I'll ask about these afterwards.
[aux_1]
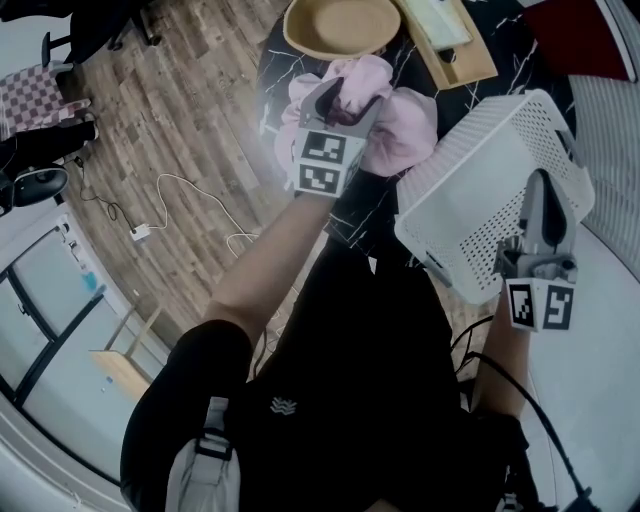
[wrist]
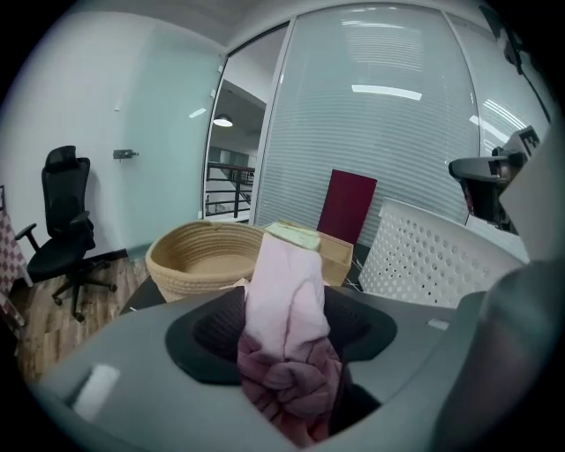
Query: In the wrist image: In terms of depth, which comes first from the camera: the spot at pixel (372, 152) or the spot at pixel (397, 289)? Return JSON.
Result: {"result": "spot at pixel (397, 289)"}
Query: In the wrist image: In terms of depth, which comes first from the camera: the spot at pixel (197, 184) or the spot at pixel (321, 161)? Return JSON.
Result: {"result": "spot at pixel (321, 161)"}
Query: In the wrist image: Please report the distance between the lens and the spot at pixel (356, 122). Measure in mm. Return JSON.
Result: {"result_mm": 481}
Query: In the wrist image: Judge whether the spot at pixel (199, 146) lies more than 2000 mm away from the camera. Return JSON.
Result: {"result": false}
